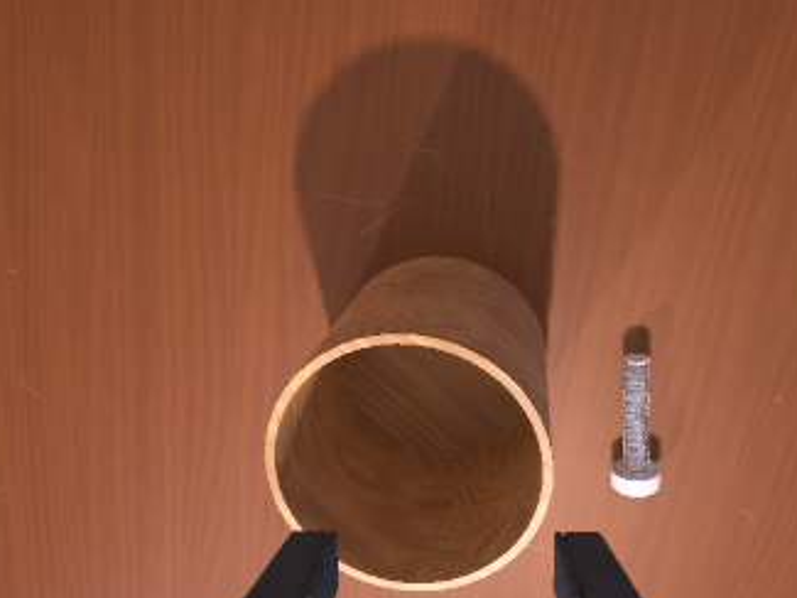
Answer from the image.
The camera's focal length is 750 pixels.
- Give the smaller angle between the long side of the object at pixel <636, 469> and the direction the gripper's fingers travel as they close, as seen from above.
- roughly 86 deg
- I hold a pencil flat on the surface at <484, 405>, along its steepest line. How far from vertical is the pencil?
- roughly 90 deg
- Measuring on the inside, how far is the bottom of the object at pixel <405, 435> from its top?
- roughly 8.6 centimeters
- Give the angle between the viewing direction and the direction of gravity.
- roughly 19 deg
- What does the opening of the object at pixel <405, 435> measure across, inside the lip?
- roughly 7.8 centimeters
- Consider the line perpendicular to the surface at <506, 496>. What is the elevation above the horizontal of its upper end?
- roughly 0 deg
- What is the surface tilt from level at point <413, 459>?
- roughly 89 deg
